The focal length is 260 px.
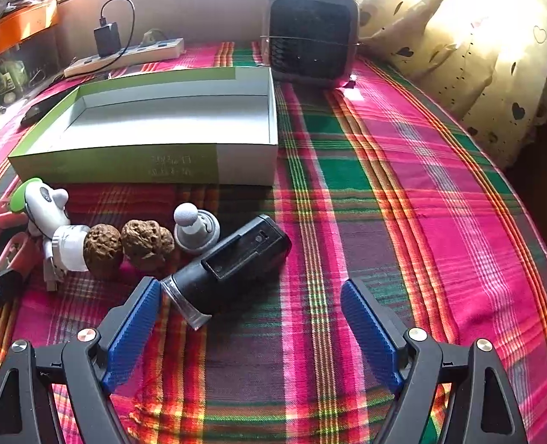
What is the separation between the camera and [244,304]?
129mm

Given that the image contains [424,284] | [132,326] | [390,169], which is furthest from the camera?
[390,169]

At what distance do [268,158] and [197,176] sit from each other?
0.167 feet

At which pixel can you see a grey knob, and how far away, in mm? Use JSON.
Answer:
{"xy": [196, 226], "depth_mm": 131}

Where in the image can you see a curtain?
[478, 40]

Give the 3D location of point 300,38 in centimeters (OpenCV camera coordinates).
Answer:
(3.6, -21.1, 25.0)

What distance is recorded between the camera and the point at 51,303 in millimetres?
111

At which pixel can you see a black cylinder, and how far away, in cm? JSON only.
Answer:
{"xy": [234, 262], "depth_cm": 12.3}

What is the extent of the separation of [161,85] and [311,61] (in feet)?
0.584

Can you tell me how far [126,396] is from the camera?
0.090m

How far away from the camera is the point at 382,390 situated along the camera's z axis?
103mm

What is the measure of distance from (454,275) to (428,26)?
0.545 metres

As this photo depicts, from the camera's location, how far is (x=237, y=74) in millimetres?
247

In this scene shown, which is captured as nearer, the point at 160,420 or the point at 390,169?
the point at 160,420

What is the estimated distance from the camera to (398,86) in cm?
35.8

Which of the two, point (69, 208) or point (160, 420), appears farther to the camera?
point (69, 208)

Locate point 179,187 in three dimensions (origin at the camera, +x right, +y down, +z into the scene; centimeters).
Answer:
(-6.6, -2.5, 17.7)

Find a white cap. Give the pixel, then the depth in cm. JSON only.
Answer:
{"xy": [70, 247], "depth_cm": 11.2}

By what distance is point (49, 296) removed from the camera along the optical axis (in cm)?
11.3

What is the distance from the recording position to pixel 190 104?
252 mm

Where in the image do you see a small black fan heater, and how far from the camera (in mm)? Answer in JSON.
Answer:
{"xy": [311, 36], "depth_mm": 247}

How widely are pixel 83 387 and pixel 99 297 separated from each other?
92 millimetres
